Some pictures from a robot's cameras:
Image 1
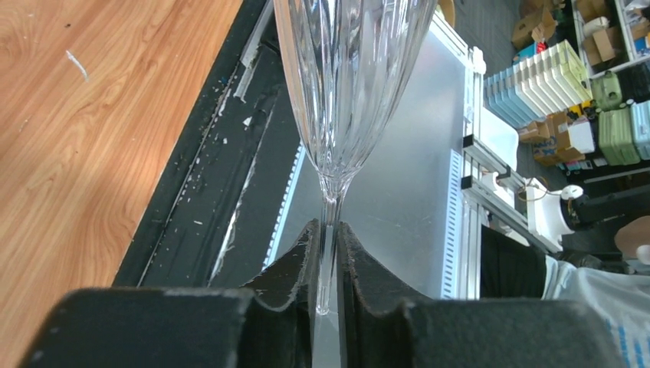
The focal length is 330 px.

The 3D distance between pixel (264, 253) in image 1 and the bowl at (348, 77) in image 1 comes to 13.3 inches.
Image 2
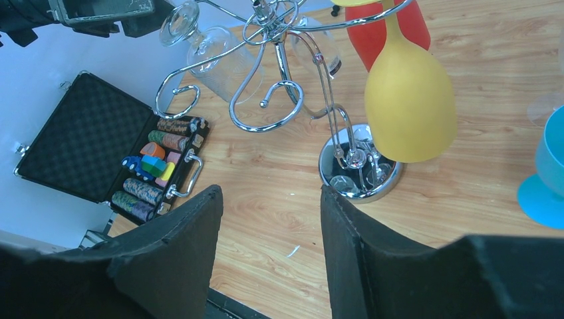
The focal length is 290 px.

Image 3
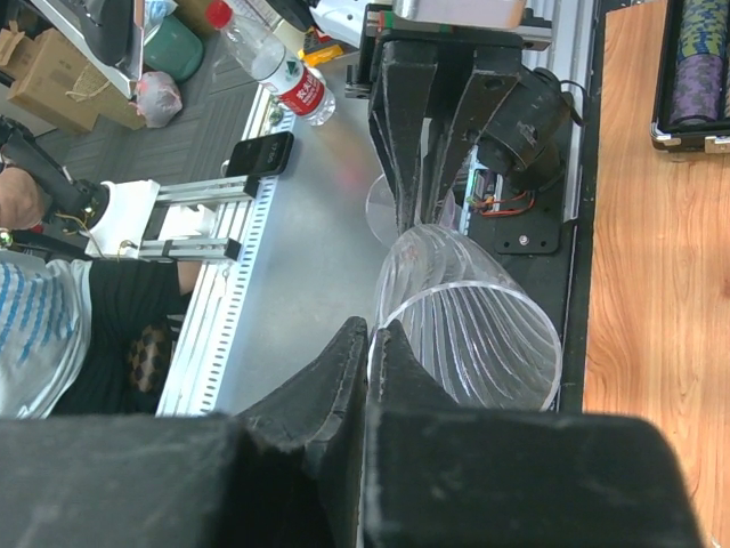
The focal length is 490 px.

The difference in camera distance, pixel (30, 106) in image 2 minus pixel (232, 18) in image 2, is -8.0 inches.
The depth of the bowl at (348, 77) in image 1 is 3.7 inches.
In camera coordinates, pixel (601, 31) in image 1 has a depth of 140.1 inches.
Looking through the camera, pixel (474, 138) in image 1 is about 29.3 inches away.
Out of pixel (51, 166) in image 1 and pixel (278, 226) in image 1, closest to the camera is pixel (51, 166) in image 1.
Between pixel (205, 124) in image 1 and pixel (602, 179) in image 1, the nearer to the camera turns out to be pixel (205, 124) in image 1.
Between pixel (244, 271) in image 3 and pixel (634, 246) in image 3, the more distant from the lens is pixel (244, 271) in image 3.
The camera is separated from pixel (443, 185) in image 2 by 16.7 inches.
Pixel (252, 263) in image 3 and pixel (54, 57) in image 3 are 135.7 inches apart.
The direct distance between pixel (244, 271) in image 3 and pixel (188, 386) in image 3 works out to 7.6 inches.
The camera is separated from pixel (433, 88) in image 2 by 9.0 inches.
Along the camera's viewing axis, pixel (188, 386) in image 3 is 29.6 inches out.
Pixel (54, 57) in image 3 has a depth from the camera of 129.4 inches.
